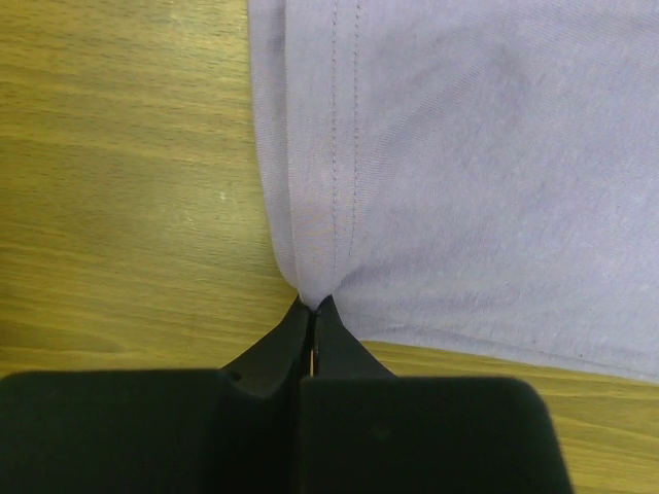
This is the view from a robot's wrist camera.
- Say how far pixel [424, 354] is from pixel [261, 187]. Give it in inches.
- I'd say 3.5 inches.
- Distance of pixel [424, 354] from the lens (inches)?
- Pixel [424, 354] sits about 6.3 inches away.
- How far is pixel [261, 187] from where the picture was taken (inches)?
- 5.4 inches from the camera.
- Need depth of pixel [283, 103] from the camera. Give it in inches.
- Depth: 5.0 inches.
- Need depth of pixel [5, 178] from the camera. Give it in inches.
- 5.4 inches from the camera.
